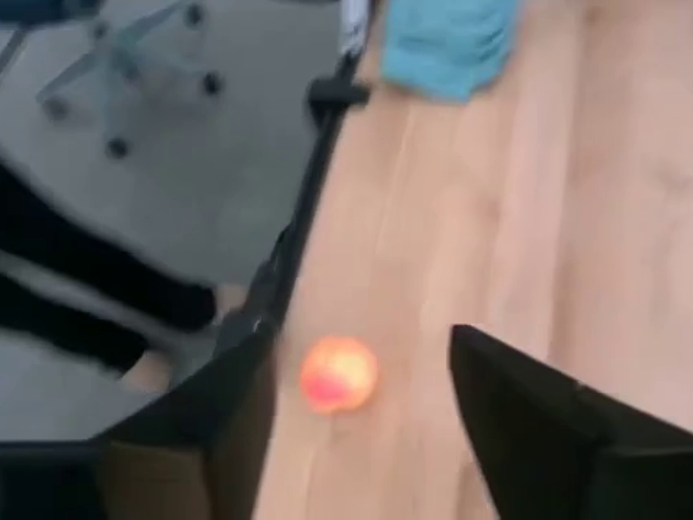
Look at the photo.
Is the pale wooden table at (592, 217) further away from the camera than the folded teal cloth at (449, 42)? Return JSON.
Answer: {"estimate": false}
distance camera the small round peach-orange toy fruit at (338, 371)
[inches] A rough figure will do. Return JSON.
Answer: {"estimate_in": 12}
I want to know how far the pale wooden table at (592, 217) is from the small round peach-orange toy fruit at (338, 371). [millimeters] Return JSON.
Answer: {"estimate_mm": 227}
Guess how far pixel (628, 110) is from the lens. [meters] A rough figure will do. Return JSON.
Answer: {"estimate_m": 0.39}
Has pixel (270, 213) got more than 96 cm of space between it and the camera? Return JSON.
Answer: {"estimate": true}
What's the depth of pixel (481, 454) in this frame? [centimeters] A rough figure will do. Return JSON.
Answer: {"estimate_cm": 9}
